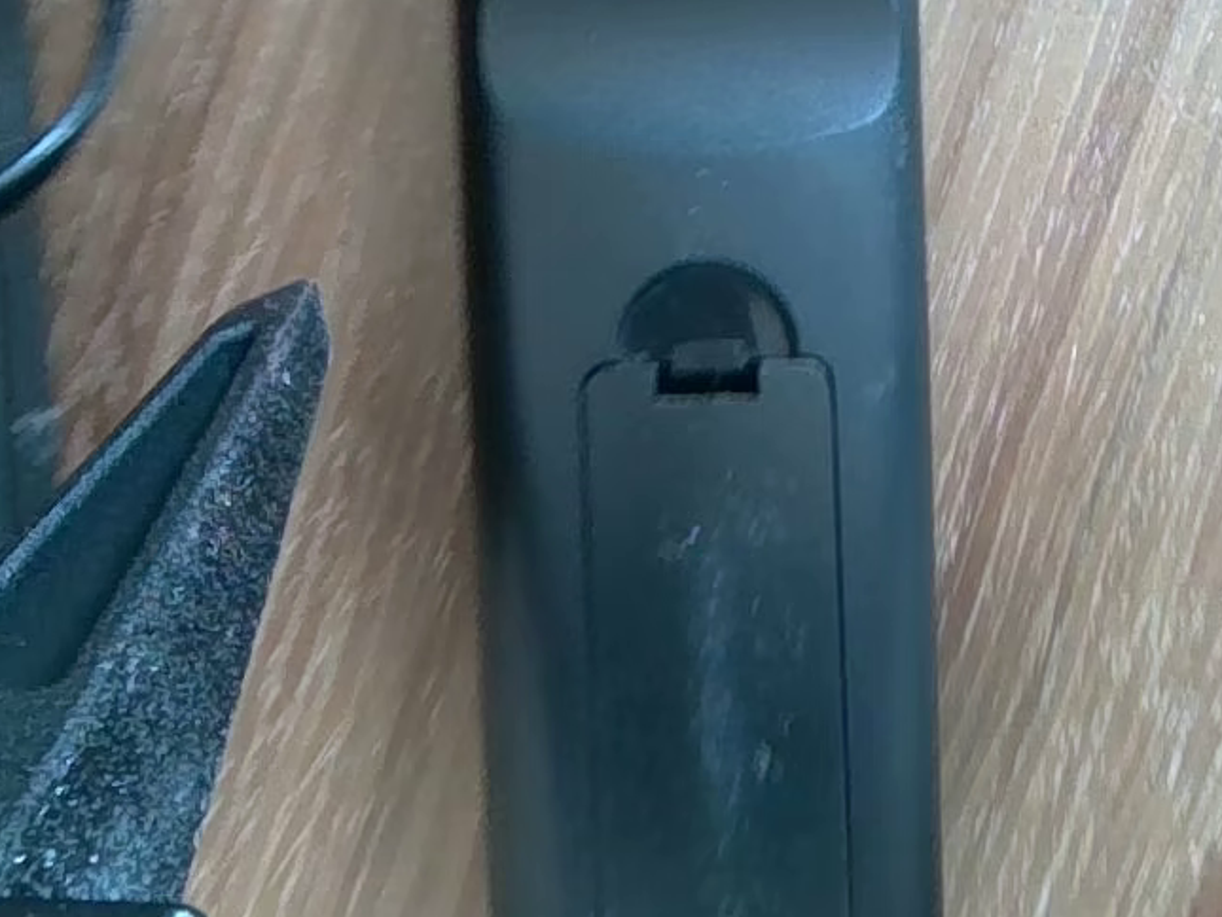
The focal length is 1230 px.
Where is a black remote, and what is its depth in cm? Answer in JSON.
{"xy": [688, 154], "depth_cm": 11.5}
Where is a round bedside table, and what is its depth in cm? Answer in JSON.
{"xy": [1141, 55], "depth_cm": 14.7}
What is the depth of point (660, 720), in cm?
11.7
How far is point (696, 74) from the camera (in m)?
0.12
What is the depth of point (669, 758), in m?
0.12
